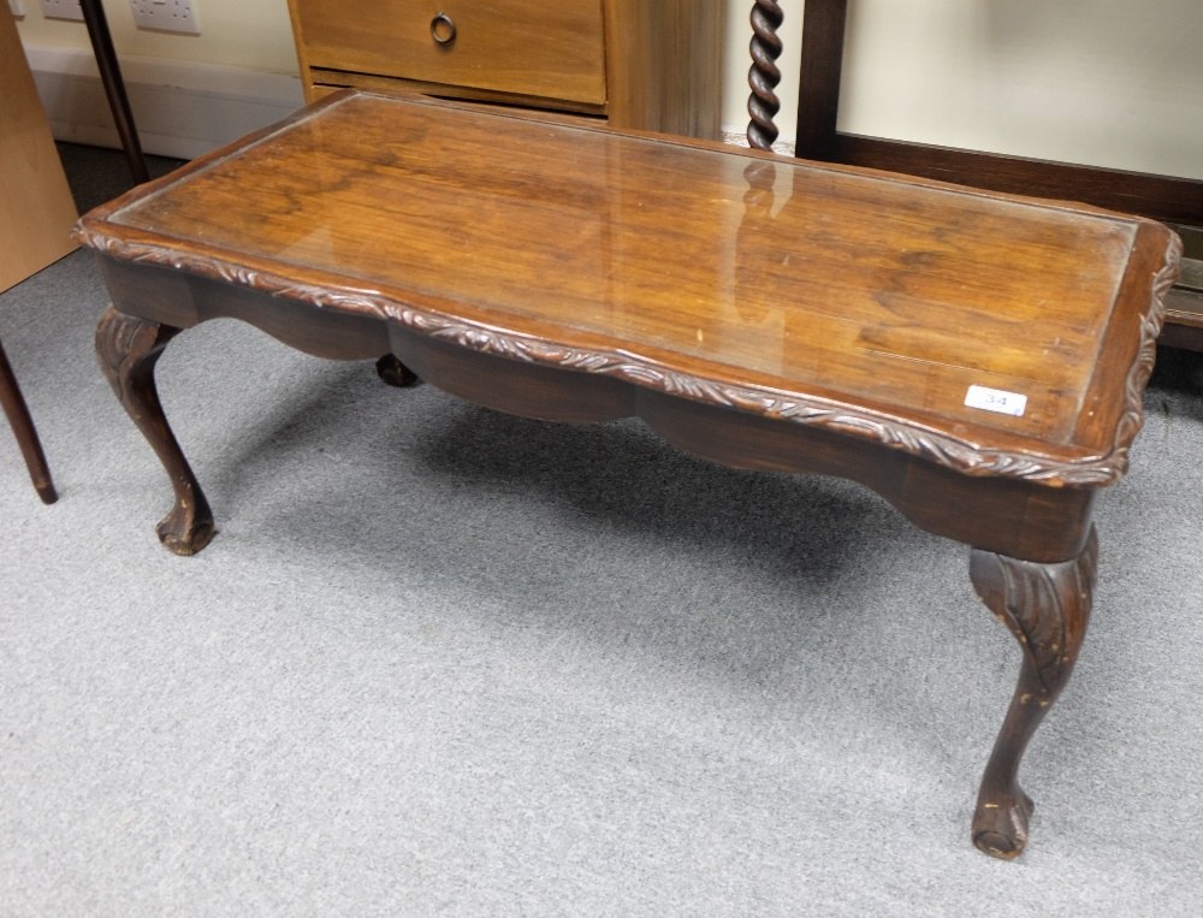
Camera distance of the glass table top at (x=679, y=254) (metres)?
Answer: I'd estimate 1.592 m.
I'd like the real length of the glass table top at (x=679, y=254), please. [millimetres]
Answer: Probably 913 mm.
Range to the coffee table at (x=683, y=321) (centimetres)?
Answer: About 148.6 cm from the camera.
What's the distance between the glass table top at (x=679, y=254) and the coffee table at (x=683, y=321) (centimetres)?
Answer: Looks like 12.6 cm.
